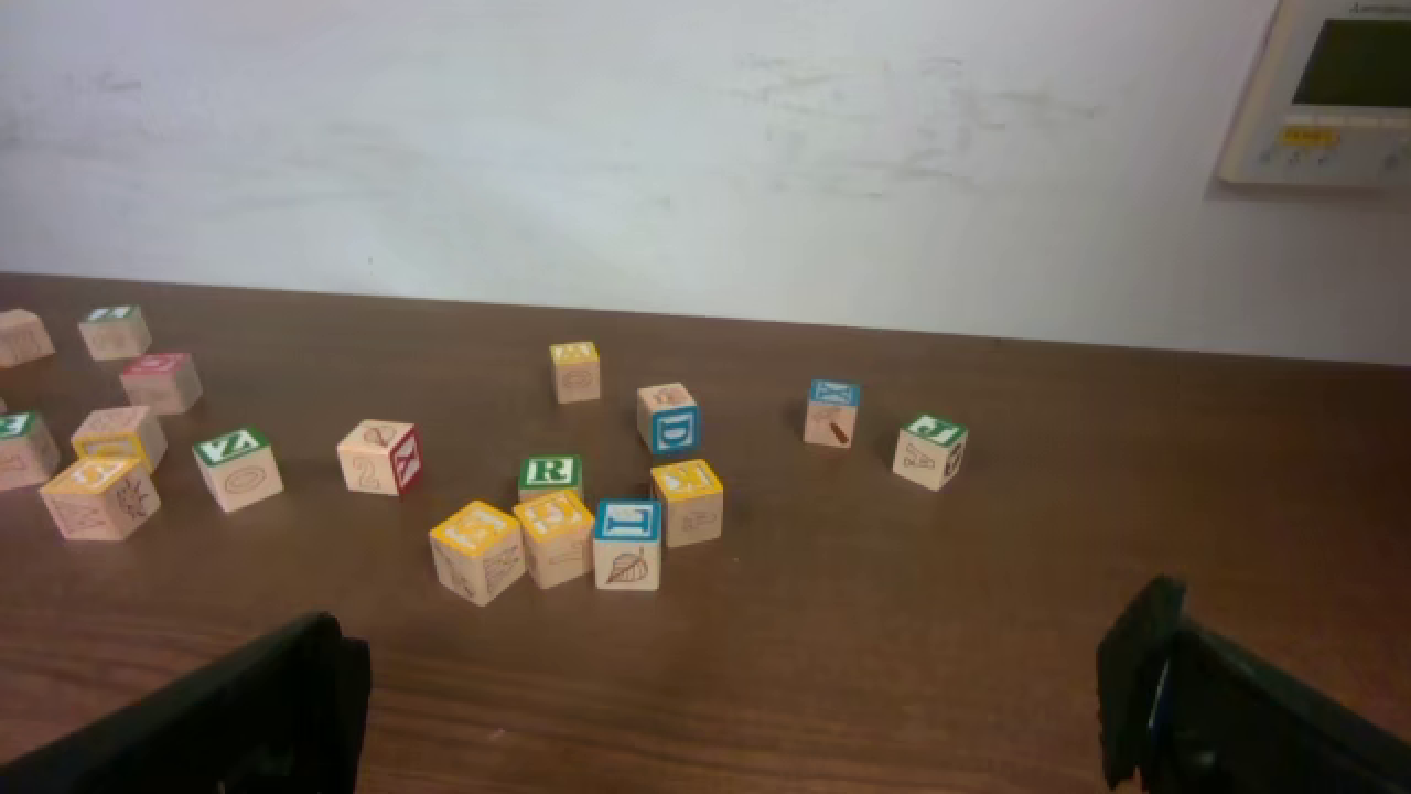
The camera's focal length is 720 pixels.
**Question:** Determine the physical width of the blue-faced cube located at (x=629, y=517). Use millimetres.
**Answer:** 30 mm.

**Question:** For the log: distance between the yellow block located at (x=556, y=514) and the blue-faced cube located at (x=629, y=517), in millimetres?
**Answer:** 35 mm.

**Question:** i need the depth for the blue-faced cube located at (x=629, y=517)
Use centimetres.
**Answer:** 34.1 cm.

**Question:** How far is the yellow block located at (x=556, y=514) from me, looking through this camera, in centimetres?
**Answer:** 34.1 cm.

